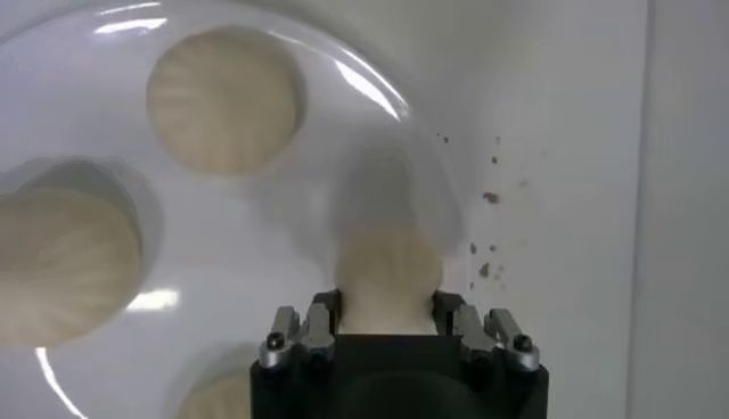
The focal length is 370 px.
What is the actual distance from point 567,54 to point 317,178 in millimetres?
250

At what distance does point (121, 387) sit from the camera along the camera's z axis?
22.8 centimetres

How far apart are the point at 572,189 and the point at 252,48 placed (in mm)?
283

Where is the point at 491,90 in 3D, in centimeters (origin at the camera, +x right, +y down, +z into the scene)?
(10.1, -10.0, 30.7)

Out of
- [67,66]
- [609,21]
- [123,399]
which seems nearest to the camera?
[67,66]

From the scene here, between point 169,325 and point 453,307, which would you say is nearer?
point 453,307

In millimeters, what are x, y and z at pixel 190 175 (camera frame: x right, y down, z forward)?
(-114, -23, 237)

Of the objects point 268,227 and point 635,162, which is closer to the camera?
point 268,227

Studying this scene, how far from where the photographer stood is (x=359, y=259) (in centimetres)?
23.2

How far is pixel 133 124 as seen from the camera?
0.736 ft

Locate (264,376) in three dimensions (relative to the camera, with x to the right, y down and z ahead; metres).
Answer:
(-0.038, 0.061, 0.137)

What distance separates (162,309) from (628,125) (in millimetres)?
413

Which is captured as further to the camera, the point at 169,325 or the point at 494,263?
the point at 494,263

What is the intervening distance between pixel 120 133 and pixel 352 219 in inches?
6.07

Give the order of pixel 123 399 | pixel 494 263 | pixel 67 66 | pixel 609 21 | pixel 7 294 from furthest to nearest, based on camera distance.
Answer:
1. pixel 609 21
2. pixel 494 263
3. pixel 123 399
4. pixel 67 66
5. pixel 7 294

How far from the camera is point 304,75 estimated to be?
9.70 inches

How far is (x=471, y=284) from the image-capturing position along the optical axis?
0.300m

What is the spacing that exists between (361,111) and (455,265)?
0.455 feet

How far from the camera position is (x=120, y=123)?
222 mm

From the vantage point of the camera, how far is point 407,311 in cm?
22.3

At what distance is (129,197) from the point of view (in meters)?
0.228

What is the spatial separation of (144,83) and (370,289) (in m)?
0.183

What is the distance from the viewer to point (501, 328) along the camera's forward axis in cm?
16.5
